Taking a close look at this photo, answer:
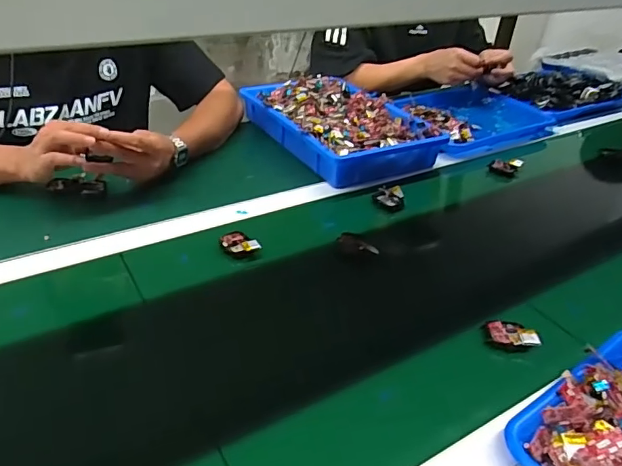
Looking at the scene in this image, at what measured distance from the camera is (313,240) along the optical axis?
67.4cm

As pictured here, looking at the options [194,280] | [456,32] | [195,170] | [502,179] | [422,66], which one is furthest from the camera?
[456,32]

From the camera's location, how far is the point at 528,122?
3.558 feet

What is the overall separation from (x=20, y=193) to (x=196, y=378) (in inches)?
14.93

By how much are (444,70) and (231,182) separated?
590 mm

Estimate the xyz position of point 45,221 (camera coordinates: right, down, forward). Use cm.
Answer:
(-36.9, -1.5, 66.6)

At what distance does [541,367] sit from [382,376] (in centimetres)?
17.0

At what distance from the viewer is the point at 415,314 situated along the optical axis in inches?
52.30

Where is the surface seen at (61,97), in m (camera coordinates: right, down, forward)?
(-0.444, -0.242, 0.850)

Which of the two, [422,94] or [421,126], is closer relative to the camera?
[421,126]

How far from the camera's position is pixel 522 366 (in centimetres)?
54.6

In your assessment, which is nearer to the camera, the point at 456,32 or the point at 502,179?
the point at 502,179

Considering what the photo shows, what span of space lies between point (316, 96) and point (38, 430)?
30.26 inches

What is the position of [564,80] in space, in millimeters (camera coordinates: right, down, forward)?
(603, -365, 1207)

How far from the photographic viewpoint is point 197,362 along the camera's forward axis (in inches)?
27.99

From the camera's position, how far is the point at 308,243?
2.192ft

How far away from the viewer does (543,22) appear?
6.828 ft

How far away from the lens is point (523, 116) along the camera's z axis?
1114 mm

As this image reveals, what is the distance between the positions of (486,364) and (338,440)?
0.188 metres

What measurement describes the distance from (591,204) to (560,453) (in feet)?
5.014

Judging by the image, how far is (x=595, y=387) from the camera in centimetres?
46.4

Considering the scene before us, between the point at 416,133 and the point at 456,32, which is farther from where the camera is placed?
the point at 456,32

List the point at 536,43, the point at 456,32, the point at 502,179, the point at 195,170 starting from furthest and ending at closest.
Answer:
the point at 536,43 → the point at 456,32 → the point at 502,179 → the point at 195,170
